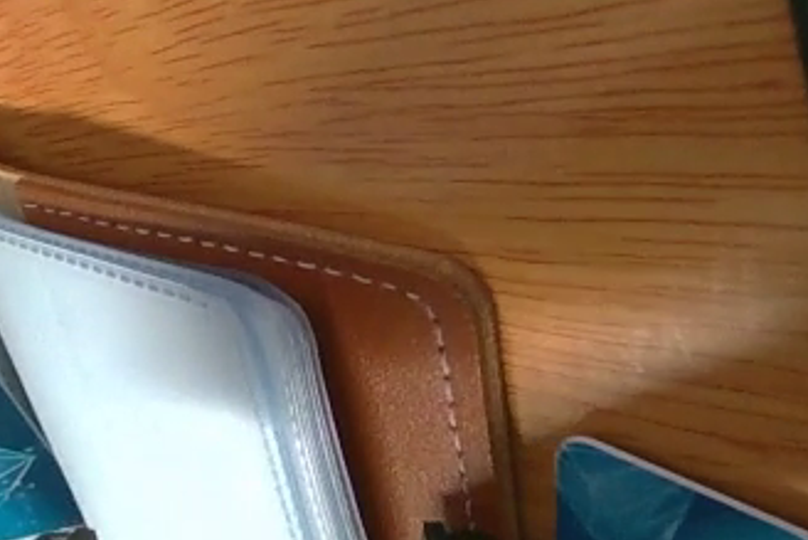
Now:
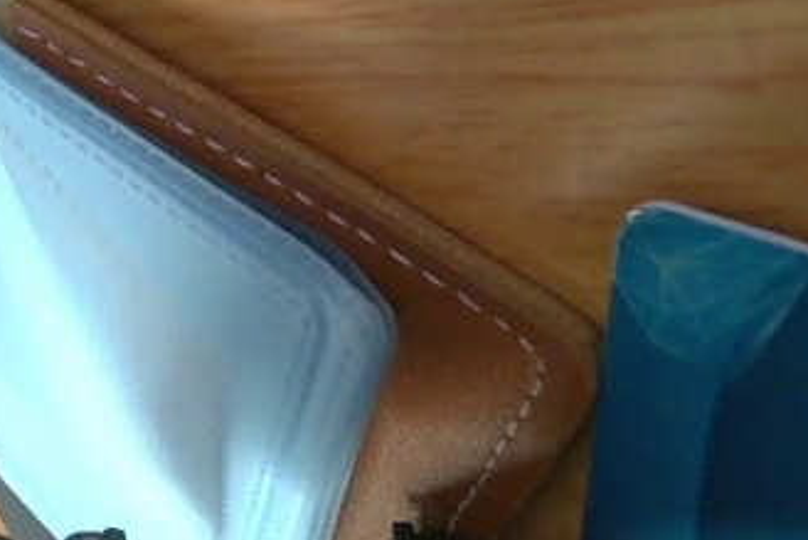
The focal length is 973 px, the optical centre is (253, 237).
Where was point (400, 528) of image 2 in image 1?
on the gripper
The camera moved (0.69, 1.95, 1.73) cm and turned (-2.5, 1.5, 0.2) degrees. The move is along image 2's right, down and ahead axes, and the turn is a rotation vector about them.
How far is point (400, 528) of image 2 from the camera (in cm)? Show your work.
In image 1: it moves with the camera, so can't triangulate
Depth ≈ 9.2 cm
